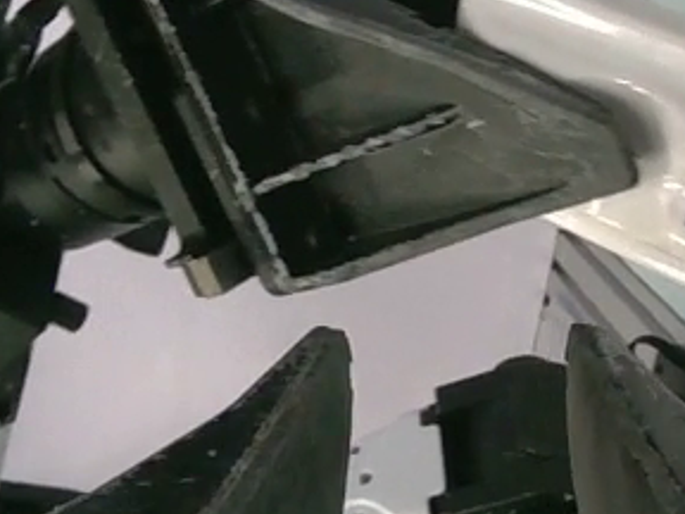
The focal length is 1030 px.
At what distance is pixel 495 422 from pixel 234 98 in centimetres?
27.5

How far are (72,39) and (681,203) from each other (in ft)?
0.51

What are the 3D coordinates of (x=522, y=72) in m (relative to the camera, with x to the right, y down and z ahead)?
(0.033, -0.033, 0.182)

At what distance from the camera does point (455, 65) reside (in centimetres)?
18.3

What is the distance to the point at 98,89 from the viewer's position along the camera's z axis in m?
0.25

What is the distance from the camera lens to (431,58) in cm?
18.4

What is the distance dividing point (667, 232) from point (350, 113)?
67 mm

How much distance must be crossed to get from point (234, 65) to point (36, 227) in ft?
0.38

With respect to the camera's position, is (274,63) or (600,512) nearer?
(600,512)

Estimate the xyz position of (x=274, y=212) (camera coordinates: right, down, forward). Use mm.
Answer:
(-13, -9, 213)

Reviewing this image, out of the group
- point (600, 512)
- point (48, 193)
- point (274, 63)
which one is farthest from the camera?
point (48, 193)

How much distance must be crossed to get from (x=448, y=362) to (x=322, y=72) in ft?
2.01

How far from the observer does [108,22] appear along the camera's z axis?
0.22 m

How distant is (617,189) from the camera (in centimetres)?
17.6

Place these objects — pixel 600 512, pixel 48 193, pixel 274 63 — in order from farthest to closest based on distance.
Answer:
1. pixel 48 193
2. pixel 274 63
3. pixel 600 512

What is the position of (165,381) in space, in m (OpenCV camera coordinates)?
(-0.127, 0.091, 0.774)

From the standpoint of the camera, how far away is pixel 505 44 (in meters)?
0.19

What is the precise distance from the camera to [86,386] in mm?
769

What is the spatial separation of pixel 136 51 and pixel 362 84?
51mm

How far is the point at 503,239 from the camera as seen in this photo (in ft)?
2.53

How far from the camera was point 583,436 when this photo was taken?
0.12 meters
